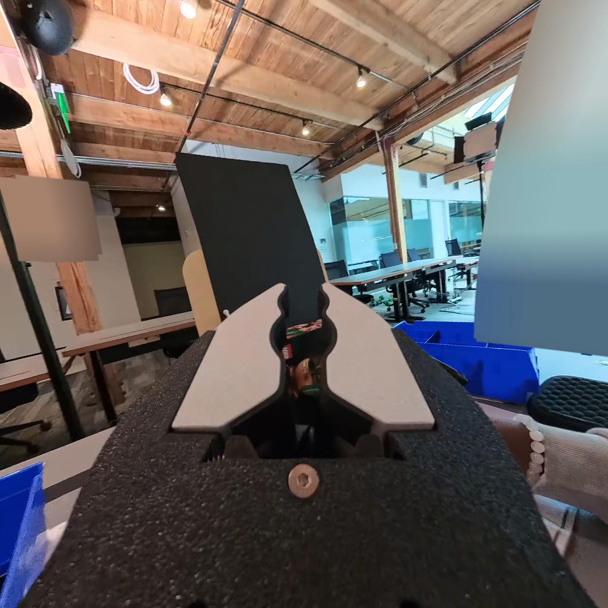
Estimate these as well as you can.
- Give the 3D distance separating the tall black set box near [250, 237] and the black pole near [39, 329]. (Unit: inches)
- They're about 51.4 in apart.
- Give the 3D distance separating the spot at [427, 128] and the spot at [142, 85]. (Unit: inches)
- They're about 156.3 in apart.
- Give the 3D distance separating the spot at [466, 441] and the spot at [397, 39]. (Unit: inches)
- They're about 159.1 in apart.
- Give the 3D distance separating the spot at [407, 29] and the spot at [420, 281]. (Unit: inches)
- They're about 117.0 in apart.
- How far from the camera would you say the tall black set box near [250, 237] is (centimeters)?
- Approximately 58.5 cm.
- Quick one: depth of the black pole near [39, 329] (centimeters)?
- That's 120.0 cm.
